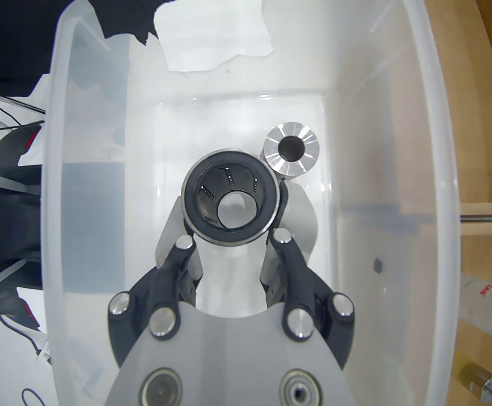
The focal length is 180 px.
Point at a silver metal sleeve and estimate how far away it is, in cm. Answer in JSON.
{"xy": [308, 148], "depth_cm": 12.3}
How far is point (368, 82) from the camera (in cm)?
11.7
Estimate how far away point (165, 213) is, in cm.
18.1
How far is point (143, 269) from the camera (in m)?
0.178
